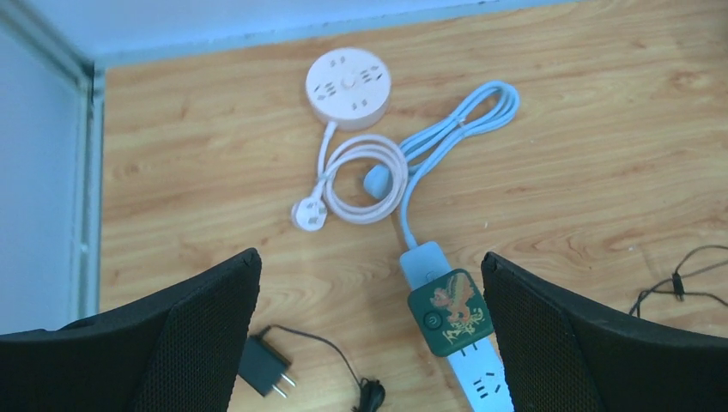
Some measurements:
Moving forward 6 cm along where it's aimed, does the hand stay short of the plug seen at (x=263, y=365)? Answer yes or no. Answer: No
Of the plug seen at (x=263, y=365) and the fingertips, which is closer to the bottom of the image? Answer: The plug seen at (x=263, y=365)
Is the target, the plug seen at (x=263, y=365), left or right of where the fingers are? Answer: Left
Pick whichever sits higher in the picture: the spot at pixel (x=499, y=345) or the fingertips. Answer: The fingertips
